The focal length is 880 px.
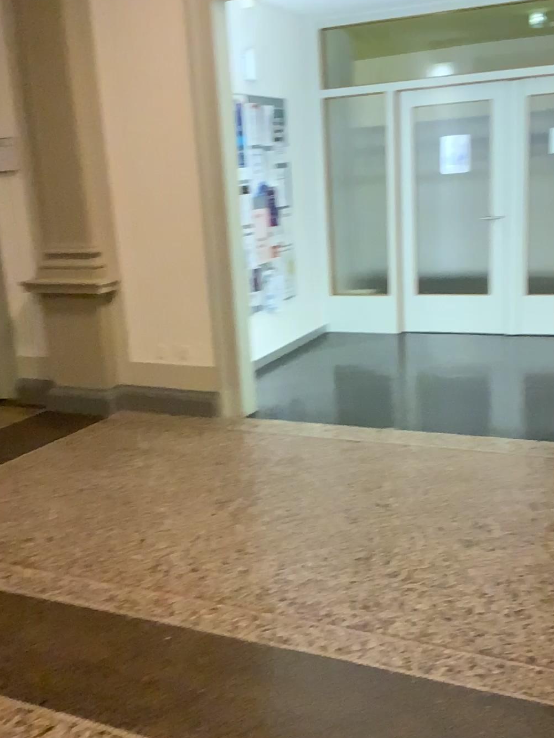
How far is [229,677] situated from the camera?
267 cm

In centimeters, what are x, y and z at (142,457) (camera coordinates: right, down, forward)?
(-74, 49, 483)

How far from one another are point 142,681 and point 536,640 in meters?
1.23

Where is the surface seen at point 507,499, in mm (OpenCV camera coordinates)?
(1034, 586, 3943)

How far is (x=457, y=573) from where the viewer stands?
3.26 m

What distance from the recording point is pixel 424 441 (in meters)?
4.83

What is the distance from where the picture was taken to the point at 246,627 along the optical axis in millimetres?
2967

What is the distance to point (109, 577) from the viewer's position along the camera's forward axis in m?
3.41

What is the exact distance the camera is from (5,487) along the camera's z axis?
14.8ft

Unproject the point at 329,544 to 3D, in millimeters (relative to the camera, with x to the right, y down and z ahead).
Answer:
(213, 721, 3598)

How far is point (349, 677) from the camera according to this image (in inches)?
104

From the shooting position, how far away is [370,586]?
3.21 m

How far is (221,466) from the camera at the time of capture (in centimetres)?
464
